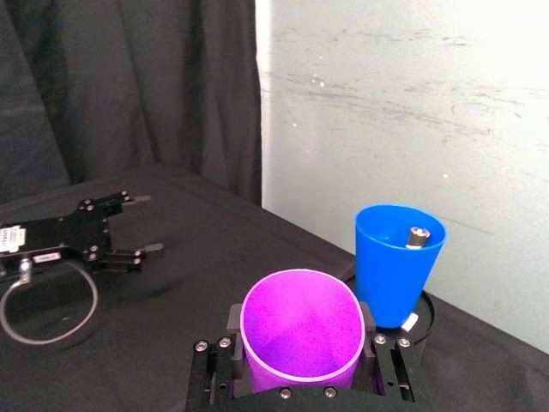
Q: point (208, 252) further from lens than point (297, 280)
A. Yes B. No
A: A
Q: Is it the case that point (159, 318) lies farther from the camera than point (279, 32)?
A. No B. Yes
A: A
Q: distance camera point (448, 217)
A. 1.014 m B. 2.154 m C. 1.478 m D. 0.696 m
A: D
